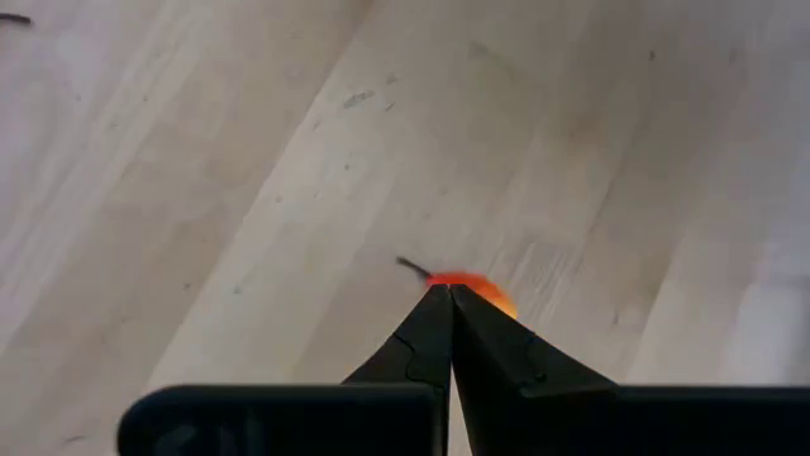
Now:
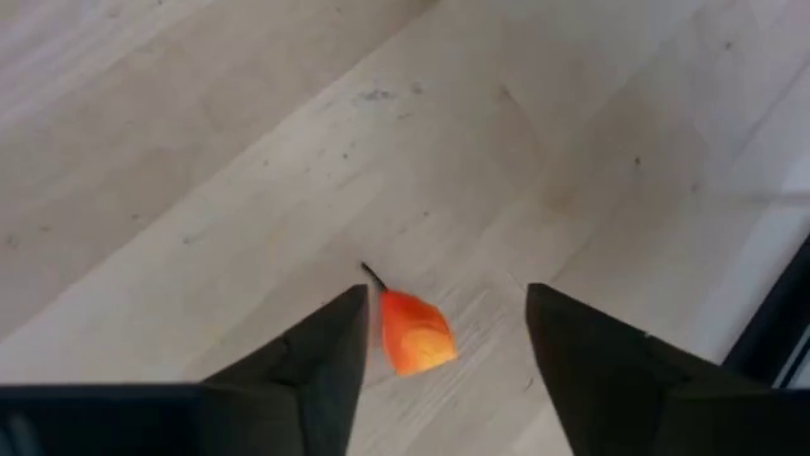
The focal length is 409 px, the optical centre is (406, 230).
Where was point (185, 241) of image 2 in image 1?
[234, 291]
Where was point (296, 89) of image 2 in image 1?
[282, 124]
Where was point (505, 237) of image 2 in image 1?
[532, 186]
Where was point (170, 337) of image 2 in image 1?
[250, 379]
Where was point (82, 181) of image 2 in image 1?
[136, 269]
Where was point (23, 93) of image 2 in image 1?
[70, 214]
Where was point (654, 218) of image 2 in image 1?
[693, 109]
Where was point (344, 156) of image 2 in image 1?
[346, 166]
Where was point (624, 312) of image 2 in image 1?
[694, 217]
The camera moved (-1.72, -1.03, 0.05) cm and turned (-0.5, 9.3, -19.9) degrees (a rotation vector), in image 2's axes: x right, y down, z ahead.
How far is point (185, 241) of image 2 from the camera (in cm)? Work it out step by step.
Same point in image 1: (234, 291)
Lens distortion: small
With the camera's turn undone = (234, 291) rotated by (0.5, -9.3, 19.9) degrees = (139, 213)
Disparity in x = 139 − 185 = -46 px
Pixels from centre = 139 − 406 = -267 px
Depth = (focal length × move right − pixels from centre × move ahead) / disparity = (409 × (-1.72) − (-267) × 0.05) / (-46) = (-703.48 − (-13.35)) / (-46) = -690.13 / (-46) = 15.0 cm
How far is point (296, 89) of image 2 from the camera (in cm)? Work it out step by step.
Same point in image 1: (282, 124)
Lens distortion: small
With the camera's turn undone = (282, 124) rotated by (0.5, -9.3, 19.9) degrees = (254, 64)
Disparity in x = 254 − 296 = -42 px
Pixels from centre = 254 − 406 = -152 px
Depth = (focal length × move right − pixels from centre × move ahead) / disparity = (409 × (-1.72) − (-152) × 0.05) / (-42) = (-703.48 − (-7.6)) / (-42) = -695.88 / (-42) = 16.6 cm
